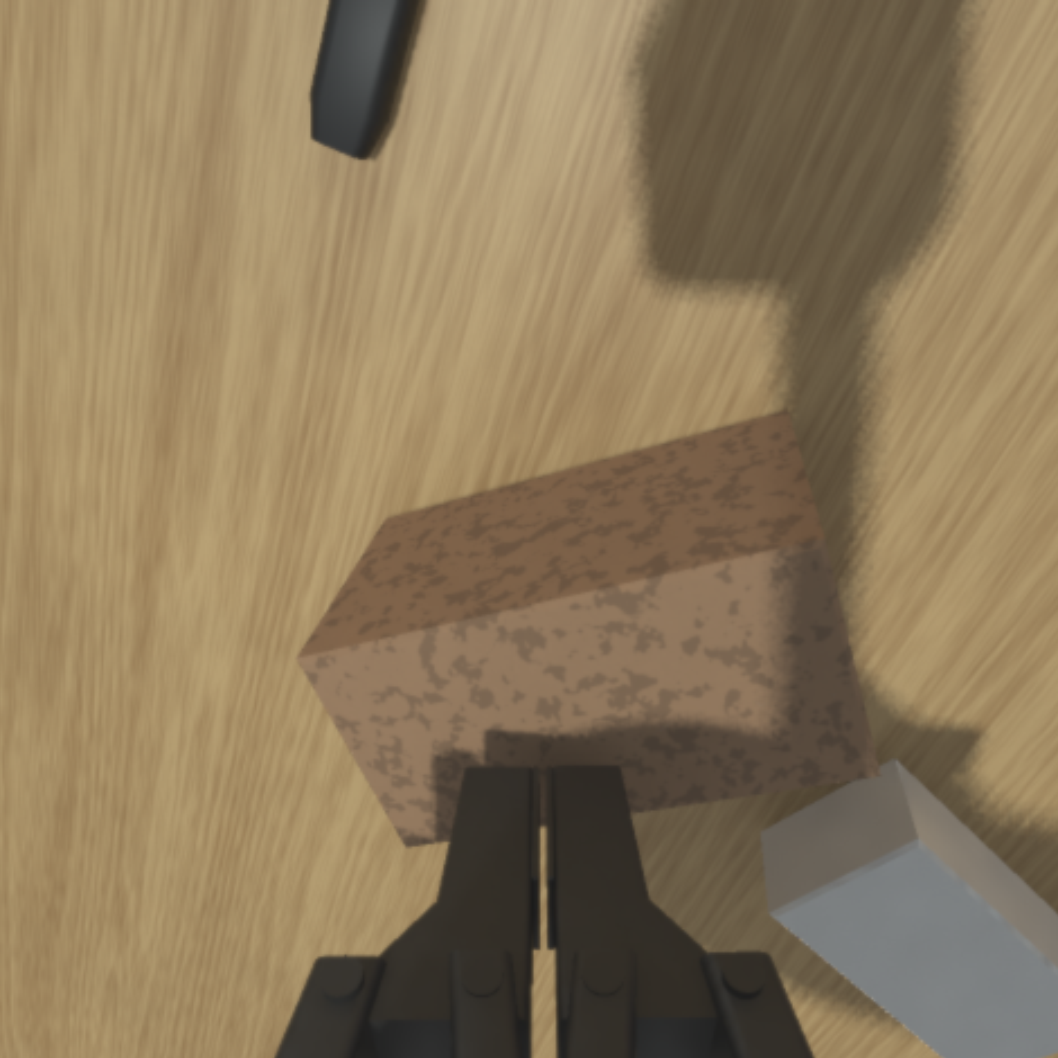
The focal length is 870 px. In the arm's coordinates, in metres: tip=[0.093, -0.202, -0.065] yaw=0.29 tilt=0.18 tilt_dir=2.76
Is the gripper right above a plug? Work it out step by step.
Plug: pixel (359, 73)
Where the gripper would land: (549, 768)
Error right in the picture: about -0.031 m
Error up in the picture: about 0.091 m
Picture right, in the arm's axes = (cos(yaw), sin(yaw)) = (cos(0.29), sin(0.29)) = (0.958, 0.286)
Picture up, in the arm's axes = (-sin(yaw), cos(yaw)) = (-0.286, 0.958)
Move = error right * picture right + error up * picture up = -0.031 * (0.958, 0.286) + 0.091 * (-0.286, 0.958) = (-0.056, 0.078) m
Target = tip + move = (0.093, -0.202) + (-0.056, 0.078) = (0.037, -0.124) m
Distance to move = sqrt((-0.056)^2 + 0.078^2) = 0.096 m
Lined up (within 0.02 m)? 0.096 >= 0.02, so no
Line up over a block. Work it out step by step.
Block: pixel (933, 926)
Where the gripper would land: (549, 768)
Error right in the picture: about 0.071 m
Error up in the picture: about -0.055 m
Picture right, in the arm's axes = (cos(yaw), sin(yaw)) = (cos(0.29), sin(0.29)) = (0.958, 0.286)
Picture up, in the arm's axes = (-sin(yaw), cos(yaw)) = (-0.286, 0.958)
Move = error right * picture right + error up * picture up = 0.071 * (0.958, 0.286) + (-0.055) * (-0.286, 0.958) = (0.084, -0.032) m
Target = tip + move = (0.093, -0.202) + (0.084, -0.032) = (0.177, -0.234) m
Distance to move = sqrt(0.084^2 + (-0.032)^2) = 0.090 m
Already lined up (within 0.02 m)? 0.090 >= 0.02, so no
